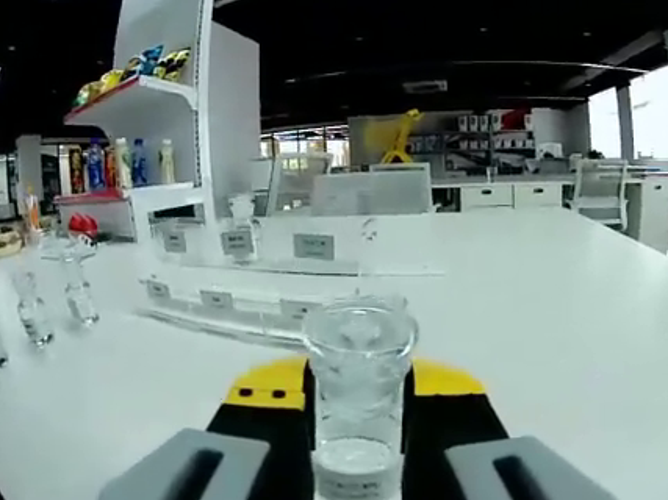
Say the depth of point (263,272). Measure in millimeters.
395 millimeters
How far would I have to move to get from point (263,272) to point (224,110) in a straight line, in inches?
126.0 inches
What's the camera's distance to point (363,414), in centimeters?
10.1 centimeters
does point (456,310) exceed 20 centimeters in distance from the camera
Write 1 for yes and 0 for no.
1
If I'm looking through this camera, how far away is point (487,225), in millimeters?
845 millimeters
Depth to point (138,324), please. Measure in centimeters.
39.9 centimeters
